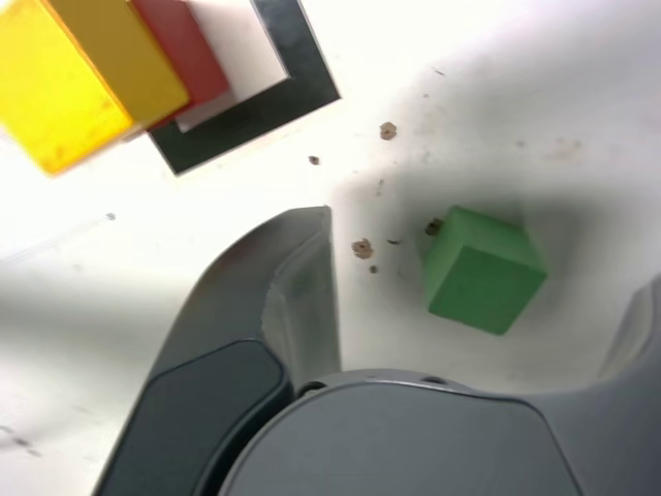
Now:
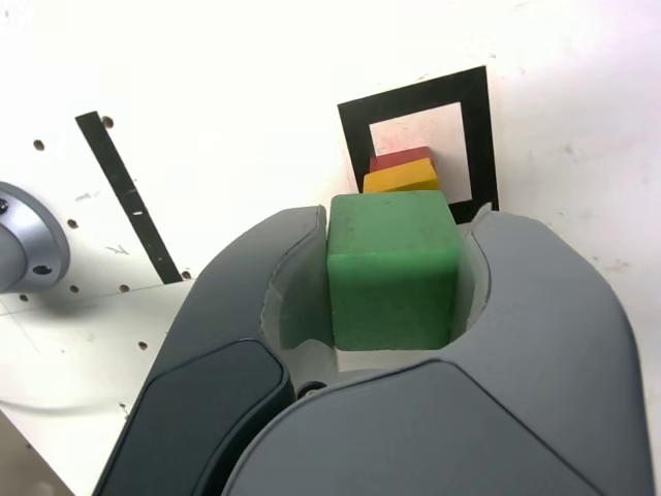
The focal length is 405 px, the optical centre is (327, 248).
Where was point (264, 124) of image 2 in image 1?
out of view
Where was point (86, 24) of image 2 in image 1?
out of view
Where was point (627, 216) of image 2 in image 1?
[553, 53]
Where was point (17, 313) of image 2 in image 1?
out of view
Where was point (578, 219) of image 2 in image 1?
[470, 77]
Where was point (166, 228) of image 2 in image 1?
out of view
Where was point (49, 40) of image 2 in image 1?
out of view
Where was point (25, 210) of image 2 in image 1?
out of view
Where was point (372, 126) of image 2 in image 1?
out of view
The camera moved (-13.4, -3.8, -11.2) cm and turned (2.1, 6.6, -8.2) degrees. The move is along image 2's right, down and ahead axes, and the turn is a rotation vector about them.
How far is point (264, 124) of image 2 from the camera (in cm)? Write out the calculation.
Same point in image 1: out of view, so can't triangulate
Depth by eye ~ 28.5 cm
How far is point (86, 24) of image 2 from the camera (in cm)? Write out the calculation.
Same point in image 1: out of view, so can't triangulate
Depth by eye ~ 26.6 cm
